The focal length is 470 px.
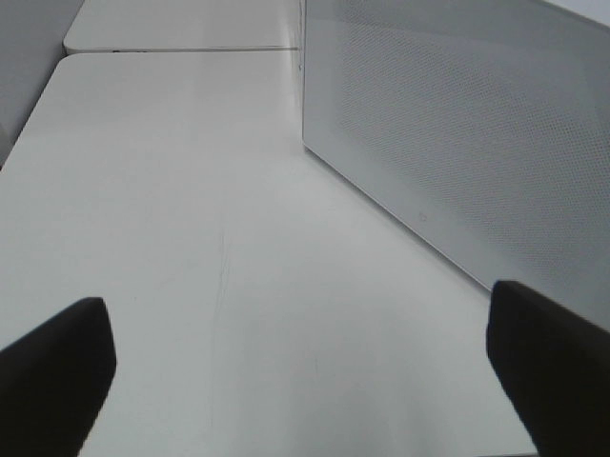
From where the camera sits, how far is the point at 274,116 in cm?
59.7

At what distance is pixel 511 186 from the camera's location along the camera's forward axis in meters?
0.342

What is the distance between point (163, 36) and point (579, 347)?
0.743 metres

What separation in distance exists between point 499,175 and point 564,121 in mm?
66

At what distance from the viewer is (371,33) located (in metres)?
0.378

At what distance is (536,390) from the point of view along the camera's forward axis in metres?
0.102

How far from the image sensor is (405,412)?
14.17 inches

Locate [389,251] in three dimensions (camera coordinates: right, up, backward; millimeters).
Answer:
(84, -43, -459)

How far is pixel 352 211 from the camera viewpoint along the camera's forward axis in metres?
0.493

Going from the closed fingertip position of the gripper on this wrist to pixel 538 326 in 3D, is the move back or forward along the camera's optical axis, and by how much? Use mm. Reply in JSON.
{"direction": "back", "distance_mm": 21}

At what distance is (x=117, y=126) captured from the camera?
581mm

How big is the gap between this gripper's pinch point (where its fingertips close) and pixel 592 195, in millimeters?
254

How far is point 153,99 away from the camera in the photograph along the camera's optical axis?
617 mm

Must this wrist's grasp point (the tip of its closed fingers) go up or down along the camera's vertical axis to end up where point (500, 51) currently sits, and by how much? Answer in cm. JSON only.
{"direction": "up", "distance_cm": 13.1}

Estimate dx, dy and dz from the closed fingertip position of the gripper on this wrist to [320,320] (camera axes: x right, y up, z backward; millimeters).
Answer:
(15, -66, -289)

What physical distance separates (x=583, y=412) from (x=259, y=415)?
1.013 feet

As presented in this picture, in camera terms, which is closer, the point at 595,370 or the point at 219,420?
the point at 595,370

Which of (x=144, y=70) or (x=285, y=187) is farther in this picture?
(x=144, y=70)

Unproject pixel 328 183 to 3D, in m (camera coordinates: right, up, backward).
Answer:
(0.028, 0.027, -0.520)

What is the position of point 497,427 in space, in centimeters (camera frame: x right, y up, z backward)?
(14.5, -16.4, -35.4)

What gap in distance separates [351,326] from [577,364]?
327mm

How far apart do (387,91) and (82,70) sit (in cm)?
46.9

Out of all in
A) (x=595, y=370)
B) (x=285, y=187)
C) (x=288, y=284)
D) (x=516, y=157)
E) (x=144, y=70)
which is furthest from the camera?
(x=144, y=70)

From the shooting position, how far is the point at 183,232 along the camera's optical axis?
472mm

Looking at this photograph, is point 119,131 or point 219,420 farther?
point 119,131

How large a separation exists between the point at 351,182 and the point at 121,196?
0.248m

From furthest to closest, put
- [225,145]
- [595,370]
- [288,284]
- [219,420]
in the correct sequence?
[225,145] → [288,284] → [219,420] → [595,370]
